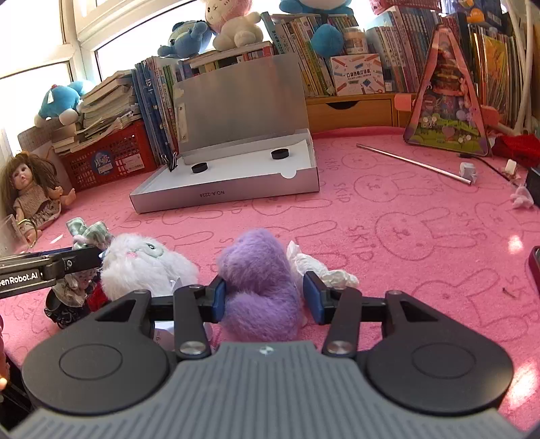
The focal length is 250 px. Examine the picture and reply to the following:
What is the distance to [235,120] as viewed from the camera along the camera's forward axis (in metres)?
0.538

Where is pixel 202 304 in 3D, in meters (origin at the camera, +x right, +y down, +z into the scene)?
(-0.026, 0.036, 0.094)

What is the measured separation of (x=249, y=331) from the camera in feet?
0.359

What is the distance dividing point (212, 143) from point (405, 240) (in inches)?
18.58

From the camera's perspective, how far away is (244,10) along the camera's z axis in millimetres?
493

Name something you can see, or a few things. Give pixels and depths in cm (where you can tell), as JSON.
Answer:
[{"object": "thin metal rod", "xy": [412, 161], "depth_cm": 35.2}, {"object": "crumpled white tissue", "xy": [320, 266]}, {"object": "purple plush toy", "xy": [260, 266], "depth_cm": 12.2}, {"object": "pink triangular toy house", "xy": [445, 111], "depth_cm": 35.0}, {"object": "white fluffy plush", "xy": [144, 263], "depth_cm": 15.7}, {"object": "pink mat", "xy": [404, 236], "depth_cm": 21.9}]

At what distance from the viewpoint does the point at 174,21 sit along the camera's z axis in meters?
0.605

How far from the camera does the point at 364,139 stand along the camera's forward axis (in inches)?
19.37

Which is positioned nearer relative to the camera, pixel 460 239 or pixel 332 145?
pixel 460 239

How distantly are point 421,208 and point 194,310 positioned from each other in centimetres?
26.8

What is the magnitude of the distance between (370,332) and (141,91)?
0.672 metres

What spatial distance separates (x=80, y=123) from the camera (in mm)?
560

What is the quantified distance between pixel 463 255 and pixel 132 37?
3.449 feet

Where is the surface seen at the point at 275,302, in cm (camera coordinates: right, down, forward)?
(0.4, 4.3, 11.8)

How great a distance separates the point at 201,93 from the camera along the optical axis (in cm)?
53.6

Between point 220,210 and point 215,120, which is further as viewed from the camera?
point 215,120

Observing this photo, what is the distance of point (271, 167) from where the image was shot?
17.00 inches

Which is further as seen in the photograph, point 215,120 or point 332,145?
point 215,120
